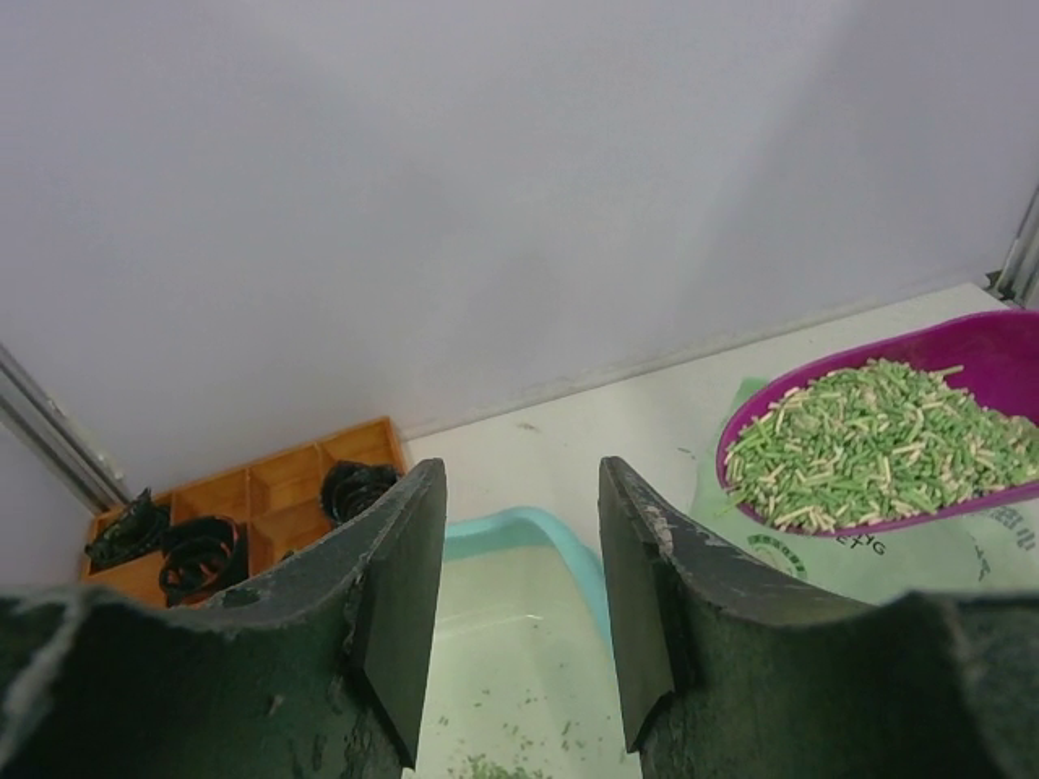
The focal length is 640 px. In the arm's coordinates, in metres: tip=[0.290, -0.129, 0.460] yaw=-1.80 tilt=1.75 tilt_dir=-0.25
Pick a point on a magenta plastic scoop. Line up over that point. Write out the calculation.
Magenta plastic scoop: pixel (994, 344)
Where the gripper would land: below the picture
Gap right in the picture ≈ 0.147 m
Gap up in the picture ≈ 0.057 m
Picture right, in the arm's axes = (cos(yaw), sin(yaw)) = (cos(-1.80), sin(-1.80)) = (-0.227, -0.974)
Picture up, in the arm's axes = (-sin(yaw), cos(yaw)) = (0.974, -0.227)
Move = gap right × picture right + gap up × picture up = 0.147 × (-0.227, -0.974) + 0.057 × (0.974, -0.227) = (0.022, -0.156) m
Target = tip + move = (0.290, -0.129) + (0.022, -0.156) = (0.312, -0.285) m
Distance to move = √(0.022² + (-0.156)²) = 0.158 m
Lined up before moving (within 0.02 m)? 0.158 ≥ 0.02, so no
